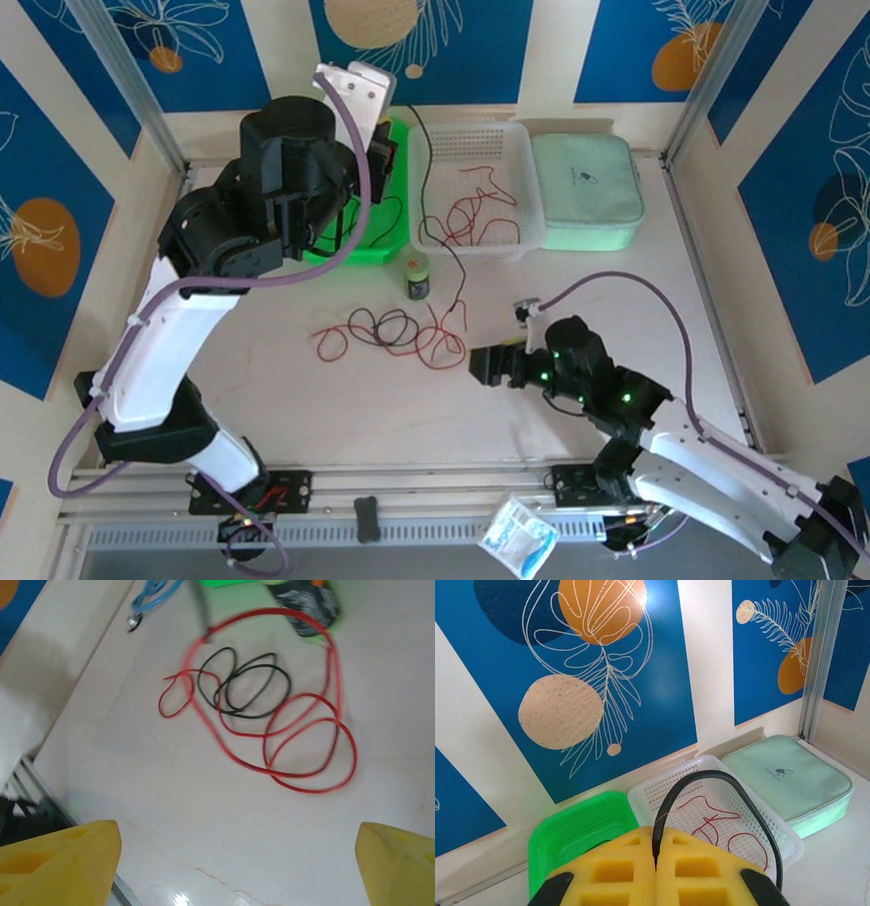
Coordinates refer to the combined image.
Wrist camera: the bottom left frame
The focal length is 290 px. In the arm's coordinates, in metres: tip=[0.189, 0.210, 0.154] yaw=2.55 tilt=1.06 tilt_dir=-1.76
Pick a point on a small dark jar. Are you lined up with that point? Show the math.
Small dark jar: at (306, 606)
Spot straight below the gripper: (355, 858)
Offset right in the picture ≈ 0.004 m
Offset up in the picture ≈ 0.200 m
Picture right, in the arm's axes = (cos(yaw), sin(yaw)) = (cos(2.55), sin(2.55)) = (-0.830, 0.558)
Picture up, in the arm's axes = (-sin(yaw), cos(yaw)) = (-0.558, -0.830)
Move = offset right × picture right + offset up × picture up = 0.004 × (-0.830, 0.558) + 0.200 × (-0.558, -0.830) = (-0.115, -0.164) m
Target = tip + move = (0.189, 0.210) + (-0.115, -0.164) = (0.074, 0.046) m
Length of the move = √((-0.115)² + (-0.164)²) = 0.200 m
Lined up (within 0.02 m)? 0.200 ≥ 0.02, so no
